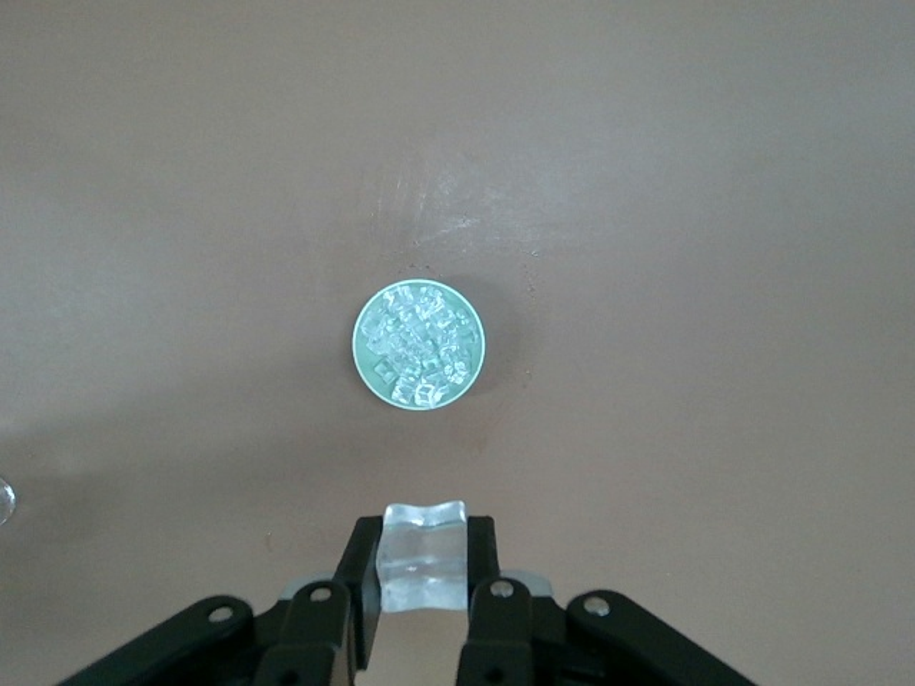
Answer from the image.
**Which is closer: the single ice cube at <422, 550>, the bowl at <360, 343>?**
The single ice cube

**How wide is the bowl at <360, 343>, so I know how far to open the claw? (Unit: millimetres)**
~135 millimetres

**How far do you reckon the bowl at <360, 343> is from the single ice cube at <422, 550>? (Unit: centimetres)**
~43.7 centimetres

